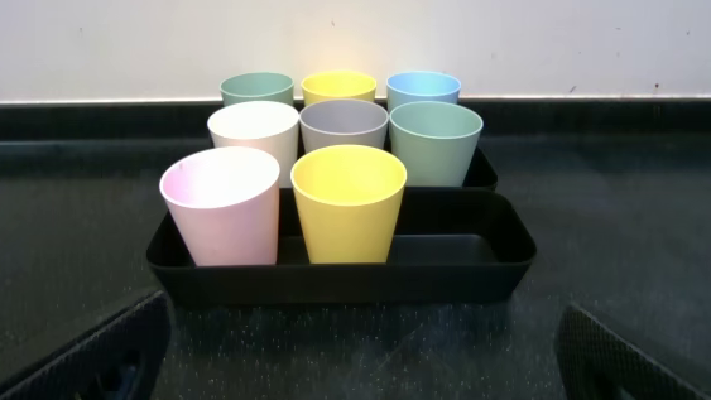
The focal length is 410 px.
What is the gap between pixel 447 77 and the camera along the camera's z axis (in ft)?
1.407

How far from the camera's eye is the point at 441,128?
370mm

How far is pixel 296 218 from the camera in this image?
0.336m

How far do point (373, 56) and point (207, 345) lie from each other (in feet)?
1.114

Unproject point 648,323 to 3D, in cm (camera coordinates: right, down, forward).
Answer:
(19.8, 8.4, 28.3)

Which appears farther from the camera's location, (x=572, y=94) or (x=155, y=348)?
(x=572, y=94)

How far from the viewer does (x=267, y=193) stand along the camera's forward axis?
0.823ft

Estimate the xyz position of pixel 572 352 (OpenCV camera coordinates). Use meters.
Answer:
(0.048, 0.034, 0.092)

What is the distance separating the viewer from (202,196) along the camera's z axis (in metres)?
0.276

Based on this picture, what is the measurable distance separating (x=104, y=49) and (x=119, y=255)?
25.1 centimetres

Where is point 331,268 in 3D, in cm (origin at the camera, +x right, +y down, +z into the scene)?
(-1.5, 4.3, 25.8)

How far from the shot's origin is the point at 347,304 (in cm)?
28.7

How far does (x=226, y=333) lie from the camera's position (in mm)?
268

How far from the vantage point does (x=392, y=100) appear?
1.335ft

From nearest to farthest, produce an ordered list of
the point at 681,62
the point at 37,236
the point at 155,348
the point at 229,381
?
the point at 155,348
the point at 229,381
the point at 37,236
the point at 681,62

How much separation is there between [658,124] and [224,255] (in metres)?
0.535

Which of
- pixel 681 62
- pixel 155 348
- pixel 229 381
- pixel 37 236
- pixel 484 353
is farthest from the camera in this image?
pixel 681 62

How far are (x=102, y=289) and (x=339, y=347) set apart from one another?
0.183 m

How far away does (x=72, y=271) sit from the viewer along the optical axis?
0.311 meters

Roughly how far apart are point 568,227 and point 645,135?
0.249 metres

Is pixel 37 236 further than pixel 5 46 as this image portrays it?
No

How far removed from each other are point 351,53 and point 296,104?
84 mm
